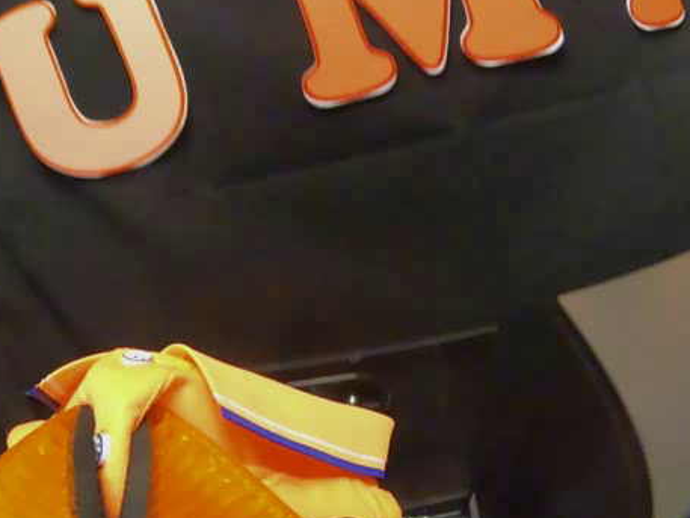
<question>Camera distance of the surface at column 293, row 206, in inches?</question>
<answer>25.6 in</answer>
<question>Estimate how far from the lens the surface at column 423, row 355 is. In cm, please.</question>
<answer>77.7 cm</answer>
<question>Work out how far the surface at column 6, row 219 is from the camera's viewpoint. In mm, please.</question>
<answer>640 mm</answer>
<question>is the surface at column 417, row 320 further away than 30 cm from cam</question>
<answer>Yes</answer>
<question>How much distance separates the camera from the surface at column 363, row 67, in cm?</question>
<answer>57.1 cm</answer>
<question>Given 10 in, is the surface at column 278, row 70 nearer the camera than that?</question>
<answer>No</answer>
